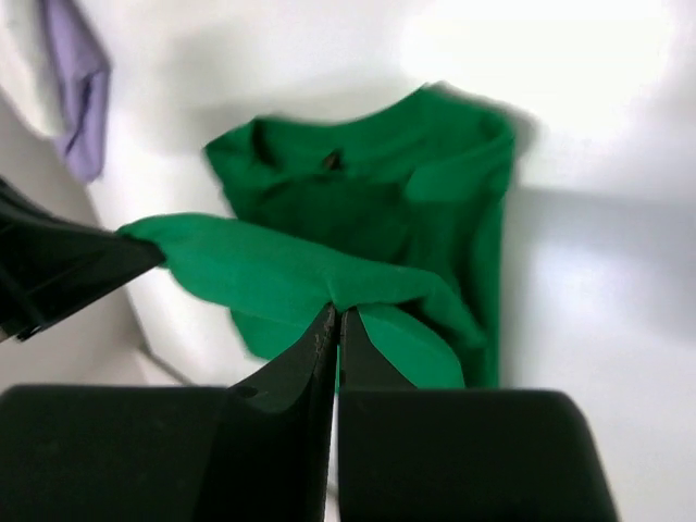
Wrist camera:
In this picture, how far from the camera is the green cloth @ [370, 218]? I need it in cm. 25.7
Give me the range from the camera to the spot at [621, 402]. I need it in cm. 21.1
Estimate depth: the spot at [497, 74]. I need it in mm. 186
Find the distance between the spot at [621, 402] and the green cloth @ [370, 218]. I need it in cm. 16.4
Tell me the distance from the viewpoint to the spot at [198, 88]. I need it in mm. 333
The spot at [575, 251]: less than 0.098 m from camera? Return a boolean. False
